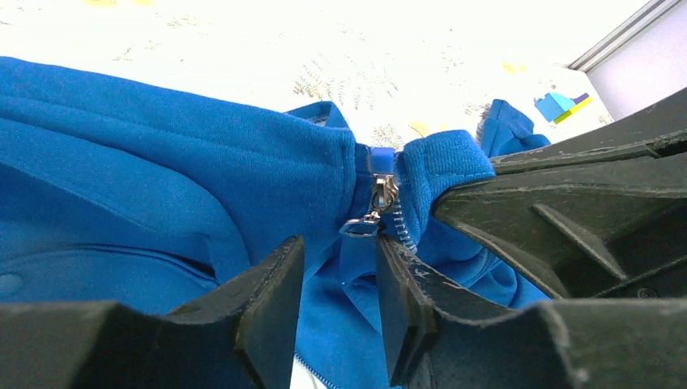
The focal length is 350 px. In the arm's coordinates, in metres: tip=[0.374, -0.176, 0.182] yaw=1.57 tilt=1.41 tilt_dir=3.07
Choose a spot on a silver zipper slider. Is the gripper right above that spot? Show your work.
Silver zipper slider: at (381, 194)
Where the gripper would land: (340, 242)
Error right in the image: about 0.004 m
Error up in the image: about 0.006 m
Image right, in the arm's axes = (cos(yaw), sin(yaw)) = (cos(1.57), sin(1.57)) = (0.001, 1.000)
Image up, in the arm's axes = (-sin(yaw), cos(yaw)) = (-1.000, 0.001)
Move = error right * image right + error up * image up = 0.004 * (0.001, 1.000) + 0.006 * (-1.000, 0.001) = (-0.006, 0.004) m
New position = tip + move = (0.374, -0.176) + (-0.006, 0.004) = (0.368, -0.172) m
Length of the move = sqrt((-0.006)^2 + 0.004^2) = 0.007 m
Lined up (within 0.02 m)? 0.007 < 0.02, so yes
